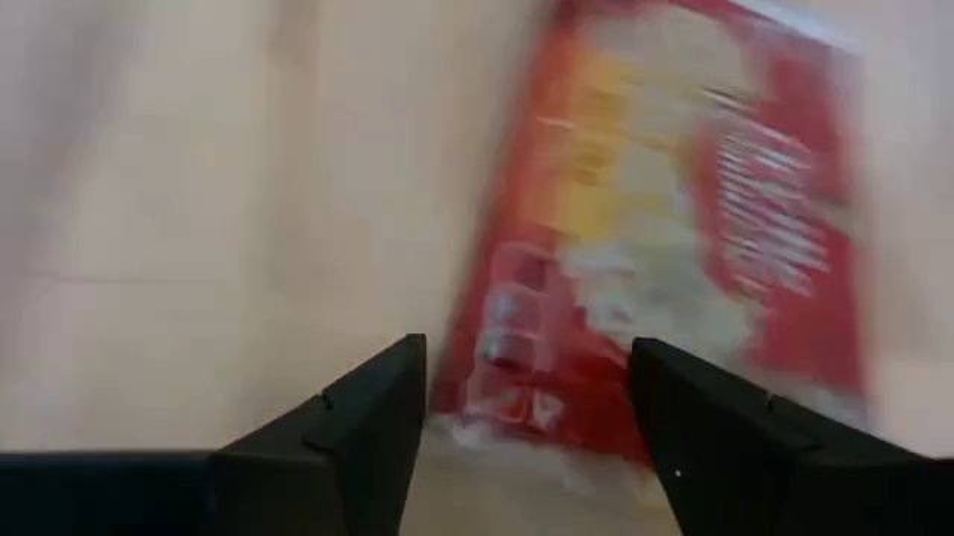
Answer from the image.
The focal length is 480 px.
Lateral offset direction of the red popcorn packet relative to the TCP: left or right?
right
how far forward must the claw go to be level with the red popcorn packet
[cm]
2.0 centimetres
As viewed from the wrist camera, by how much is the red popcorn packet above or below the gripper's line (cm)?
2.2 centimetres up
